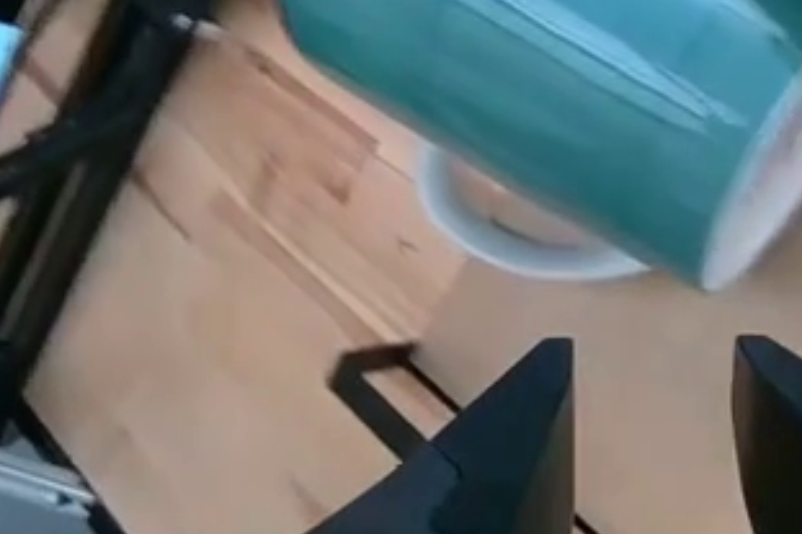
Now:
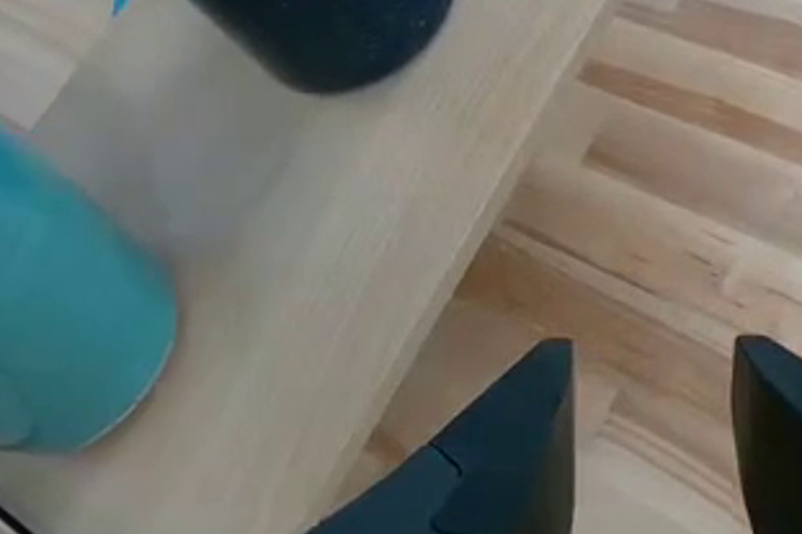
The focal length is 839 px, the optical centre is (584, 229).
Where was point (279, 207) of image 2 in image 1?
out of view
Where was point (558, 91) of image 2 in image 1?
out of view
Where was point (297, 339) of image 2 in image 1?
out of view
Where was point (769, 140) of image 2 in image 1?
out of view
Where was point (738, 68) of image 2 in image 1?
out of view
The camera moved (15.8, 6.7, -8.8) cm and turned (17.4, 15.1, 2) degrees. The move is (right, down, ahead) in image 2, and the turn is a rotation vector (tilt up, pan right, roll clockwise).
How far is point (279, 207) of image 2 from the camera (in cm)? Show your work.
Same point in image 1: out of view, so can't triangulate
Depth: about 29.8 cm
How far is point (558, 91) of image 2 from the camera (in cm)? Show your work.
Same point in image 1: out of view, so can't triangulate
Depth: about 29.4 cm
